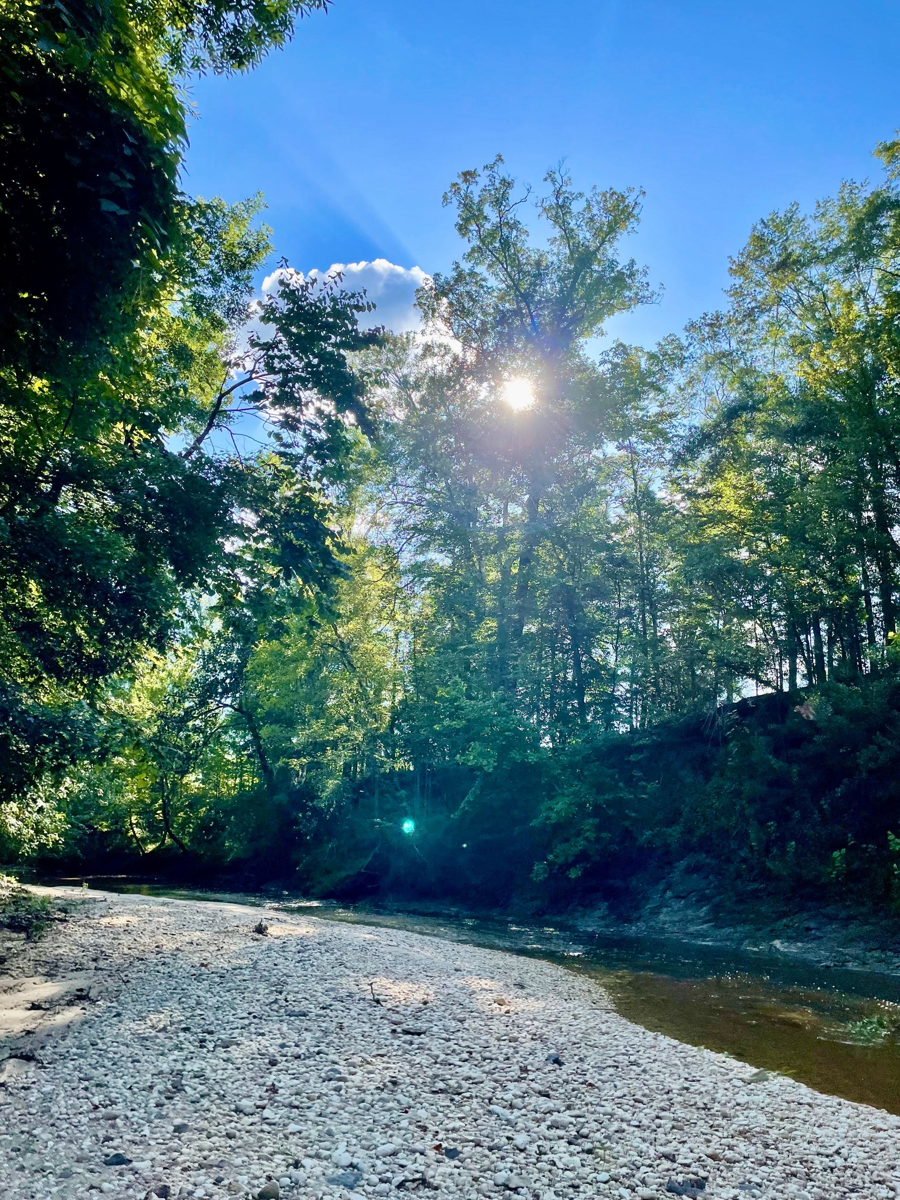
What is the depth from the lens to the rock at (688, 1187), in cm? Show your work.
Edges: (666, 1183), (704, 1190)
True size across the line of sight ~ 23.2 cm
Size in pixels = sqrt((704 - 666)**2 + (1190 - 1183)**2) = 39 px
Focal length ~ 610 px
Depth = focal length * true size / size in pixels = 610 * 23.2 / 39 = 362.9 cm
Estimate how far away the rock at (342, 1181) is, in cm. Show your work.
Edges: (327, 1183), (362, 1177)
True size across the line of sight ~ 20.6 cm
Size in pixels = sqrt((362 - 327)**2 + (1183 - 1177)**2) = 36 px
Depth = focal length * true size / size in pixels = 610 * 20.6 / 36 = 349.1 cm
